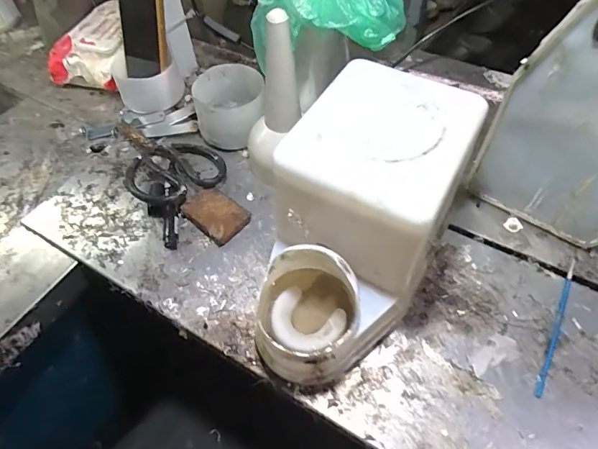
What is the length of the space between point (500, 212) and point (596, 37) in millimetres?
198

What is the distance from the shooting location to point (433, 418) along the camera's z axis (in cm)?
35.6

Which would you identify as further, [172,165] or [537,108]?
[172,165]

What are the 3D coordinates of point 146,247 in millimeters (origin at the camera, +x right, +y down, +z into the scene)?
(-168, 26, 463)

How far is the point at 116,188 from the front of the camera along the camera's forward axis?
0.514 meters

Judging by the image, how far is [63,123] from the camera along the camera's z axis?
23.82 inches

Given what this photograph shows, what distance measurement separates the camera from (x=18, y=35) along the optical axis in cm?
77.9

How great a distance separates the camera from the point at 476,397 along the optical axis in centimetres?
36.3

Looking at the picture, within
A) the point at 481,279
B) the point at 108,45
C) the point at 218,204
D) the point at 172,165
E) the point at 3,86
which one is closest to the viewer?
the point at 481,279

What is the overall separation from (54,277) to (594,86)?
0.544 m

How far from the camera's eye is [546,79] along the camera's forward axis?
14.26 inches

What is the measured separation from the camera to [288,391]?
1.217 feet

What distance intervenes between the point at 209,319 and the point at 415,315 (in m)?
0.202

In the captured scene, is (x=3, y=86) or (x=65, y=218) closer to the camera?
(x=65, y=218)

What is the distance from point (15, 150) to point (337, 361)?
20.65 inches

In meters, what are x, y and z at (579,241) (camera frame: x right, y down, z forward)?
(0.294, 0.018, 0.440)

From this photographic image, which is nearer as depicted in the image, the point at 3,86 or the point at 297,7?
the point at 297,7

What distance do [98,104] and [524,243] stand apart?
23.39 inches

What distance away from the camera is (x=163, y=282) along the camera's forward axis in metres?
0.439

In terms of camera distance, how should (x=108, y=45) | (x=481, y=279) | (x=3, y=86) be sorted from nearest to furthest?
(x=481, y=279) → (x=108, y=45) → (x=3, y=86)

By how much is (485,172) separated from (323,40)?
230 mm

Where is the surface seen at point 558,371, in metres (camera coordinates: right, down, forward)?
(0.231, 0.131, 0.373)

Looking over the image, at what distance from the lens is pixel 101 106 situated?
0.612 m
